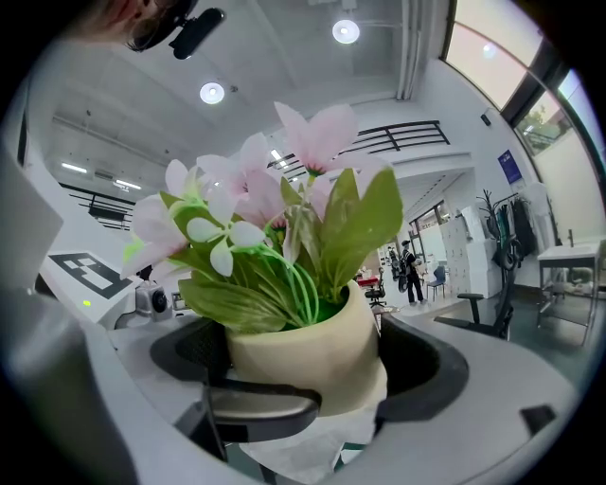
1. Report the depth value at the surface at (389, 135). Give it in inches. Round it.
87 inches
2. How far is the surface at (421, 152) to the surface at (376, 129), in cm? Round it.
110 centimetres
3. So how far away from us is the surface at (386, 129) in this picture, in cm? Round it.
224 centimetres
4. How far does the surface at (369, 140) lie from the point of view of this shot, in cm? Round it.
236 centimetres
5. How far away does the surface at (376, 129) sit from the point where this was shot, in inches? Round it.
91 inches
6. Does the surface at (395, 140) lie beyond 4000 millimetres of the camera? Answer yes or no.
No
